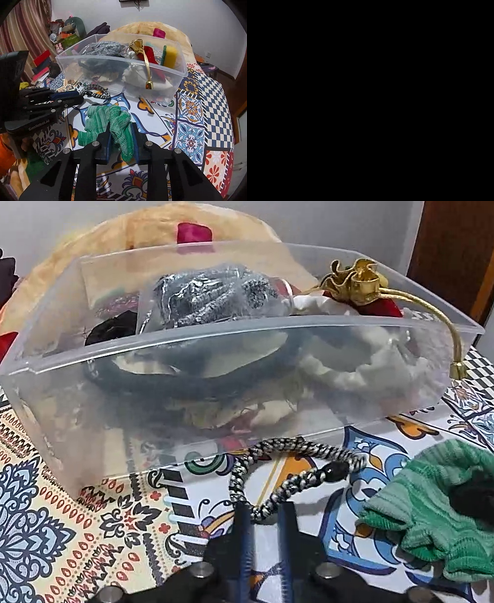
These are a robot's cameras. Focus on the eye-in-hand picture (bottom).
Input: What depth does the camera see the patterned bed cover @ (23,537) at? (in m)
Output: 0.107
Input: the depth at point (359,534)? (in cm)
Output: 12.2
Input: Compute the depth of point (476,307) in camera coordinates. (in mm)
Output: 956
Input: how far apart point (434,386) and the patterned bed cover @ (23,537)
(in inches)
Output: 10.3
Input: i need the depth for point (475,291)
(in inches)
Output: 54.9
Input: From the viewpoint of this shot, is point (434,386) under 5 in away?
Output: No
